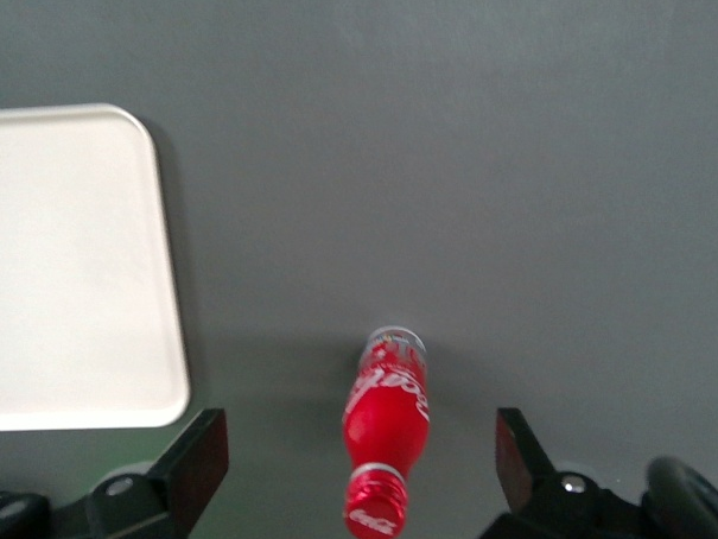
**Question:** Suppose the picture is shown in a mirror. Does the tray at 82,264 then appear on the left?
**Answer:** no

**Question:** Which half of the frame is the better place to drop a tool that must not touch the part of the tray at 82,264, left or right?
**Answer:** right

